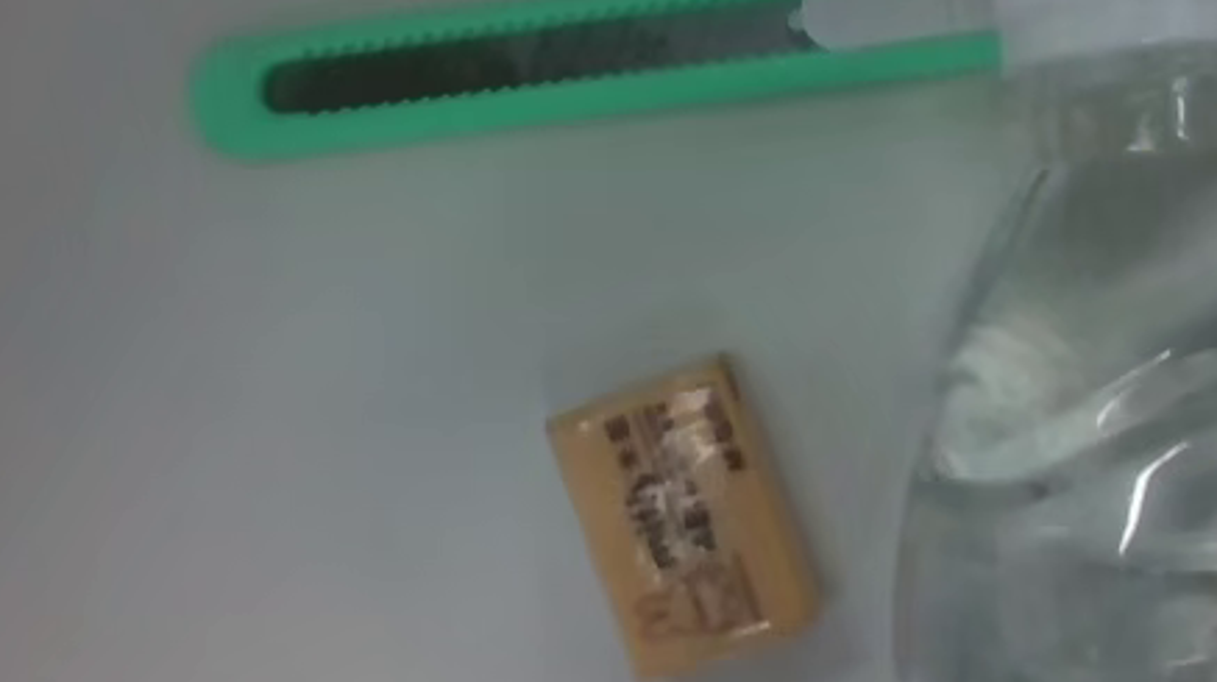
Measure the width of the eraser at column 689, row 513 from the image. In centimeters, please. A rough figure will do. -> I'd estimate 2 centimeters.
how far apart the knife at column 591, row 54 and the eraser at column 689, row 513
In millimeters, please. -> About 55 millimeters apart.
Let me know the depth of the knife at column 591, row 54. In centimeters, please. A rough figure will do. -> Looks like 20 centimeters.
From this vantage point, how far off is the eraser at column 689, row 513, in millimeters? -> About 188 millimeters.
